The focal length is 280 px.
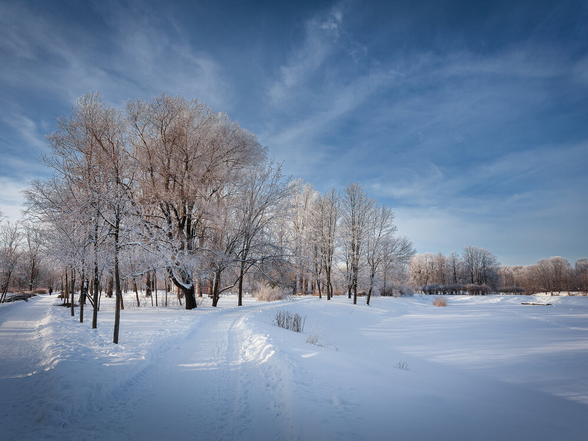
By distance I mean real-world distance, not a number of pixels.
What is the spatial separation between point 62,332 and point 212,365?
5895mm

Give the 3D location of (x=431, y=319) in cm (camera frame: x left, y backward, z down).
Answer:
(-903, -1901, 657)

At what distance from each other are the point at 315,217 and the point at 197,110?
15.5 metres

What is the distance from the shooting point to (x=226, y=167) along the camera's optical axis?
56.4 feet

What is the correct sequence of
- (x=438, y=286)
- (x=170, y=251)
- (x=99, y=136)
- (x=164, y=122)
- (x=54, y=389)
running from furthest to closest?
(x=438, y=286)
(x=164, y=122)
(x=99, y=136)
(x=170, y=251)
(x=54, y=389)

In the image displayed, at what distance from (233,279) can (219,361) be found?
19271mm

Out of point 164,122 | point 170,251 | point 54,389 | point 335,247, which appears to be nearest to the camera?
point 54,389

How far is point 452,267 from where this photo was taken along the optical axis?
72.8 meters

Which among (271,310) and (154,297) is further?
(154,297)

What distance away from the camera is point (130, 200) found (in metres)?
7.41

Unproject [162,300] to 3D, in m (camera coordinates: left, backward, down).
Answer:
(10.29, -21.01, 6.24)

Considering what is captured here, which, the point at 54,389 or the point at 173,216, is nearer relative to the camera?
the point at 54,389

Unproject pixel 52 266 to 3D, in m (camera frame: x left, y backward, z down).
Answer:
(10.04, -10.92, 1.91)

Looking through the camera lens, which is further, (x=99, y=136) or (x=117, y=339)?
(x=99, y=136)

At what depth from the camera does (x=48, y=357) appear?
218 inches

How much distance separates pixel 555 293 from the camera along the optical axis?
148 feet

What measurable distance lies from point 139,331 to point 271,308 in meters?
8.82

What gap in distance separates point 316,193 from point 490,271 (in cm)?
4965

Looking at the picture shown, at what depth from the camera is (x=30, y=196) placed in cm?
1353

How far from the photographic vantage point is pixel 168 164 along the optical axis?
1511cm

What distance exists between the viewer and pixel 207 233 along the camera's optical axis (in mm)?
17871

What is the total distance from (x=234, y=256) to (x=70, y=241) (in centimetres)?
918

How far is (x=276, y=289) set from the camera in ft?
86.6
